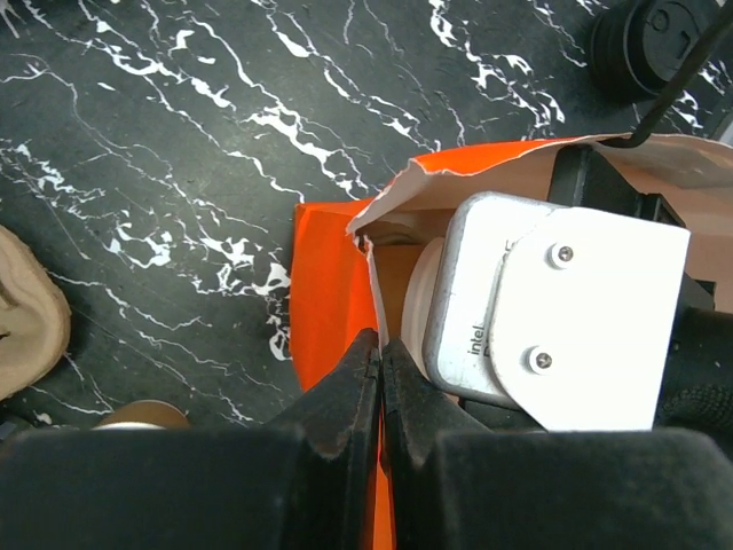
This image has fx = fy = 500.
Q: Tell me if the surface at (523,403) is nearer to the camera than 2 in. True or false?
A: false
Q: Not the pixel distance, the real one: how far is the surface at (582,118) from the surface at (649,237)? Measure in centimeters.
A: approximately 40.9 cm
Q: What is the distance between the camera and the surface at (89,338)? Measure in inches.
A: approximately 13.7 in
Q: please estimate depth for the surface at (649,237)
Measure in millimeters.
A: approximately 94 mm
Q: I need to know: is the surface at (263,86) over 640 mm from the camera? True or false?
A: false
